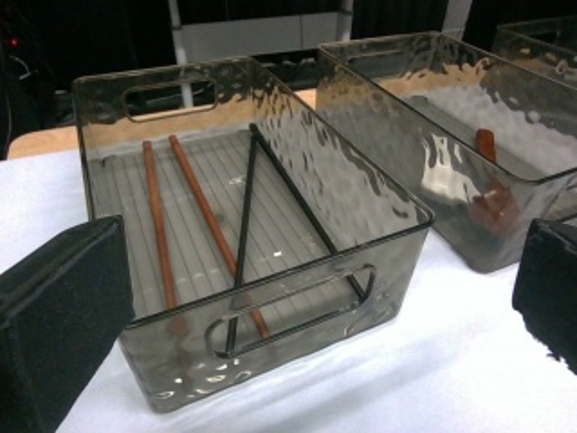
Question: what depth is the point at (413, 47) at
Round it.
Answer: 44 cm.

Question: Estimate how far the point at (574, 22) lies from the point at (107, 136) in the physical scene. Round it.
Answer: 58 cm.

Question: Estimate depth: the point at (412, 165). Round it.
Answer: 30 cm.

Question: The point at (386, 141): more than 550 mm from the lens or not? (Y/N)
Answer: N.

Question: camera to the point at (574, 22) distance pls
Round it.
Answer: 51 cm.

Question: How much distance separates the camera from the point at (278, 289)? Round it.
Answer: 16 cm.

